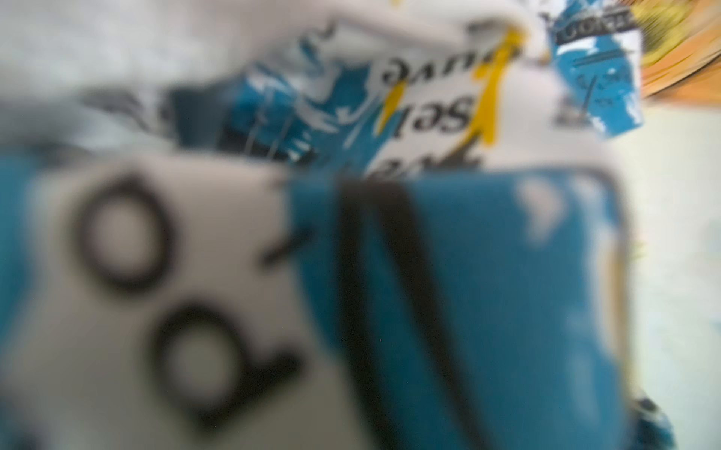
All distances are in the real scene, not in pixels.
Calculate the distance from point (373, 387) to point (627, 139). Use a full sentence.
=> Measured in 3D, the distance from point (373, 387) to point (627, 139) is 0.322 meters.
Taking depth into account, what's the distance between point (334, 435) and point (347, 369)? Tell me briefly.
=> From point (334, 435) to point (347, 369) it is 0.013 meters.
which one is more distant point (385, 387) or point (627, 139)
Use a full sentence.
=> Of point (385, 387) and point (627, 139), the one sitting further away is point (627, 139).
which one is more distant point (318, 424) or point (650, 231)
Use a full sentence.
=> Of point (318, 424) and point (650, 231), the more distant from the viewpoint is point (650, 231).
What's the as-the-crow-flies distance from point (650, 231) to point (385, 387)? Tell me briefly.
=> Between point (650, 231) and point (385, 387), the distance is 0.286 meters.
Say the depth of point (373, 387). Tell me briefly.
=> Point (373, 387) sits 0.061 meters from the camera.
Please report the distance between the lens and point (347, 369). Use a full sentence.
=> The estimated depth of point (347, 369) from the camera is 0.061 meters.
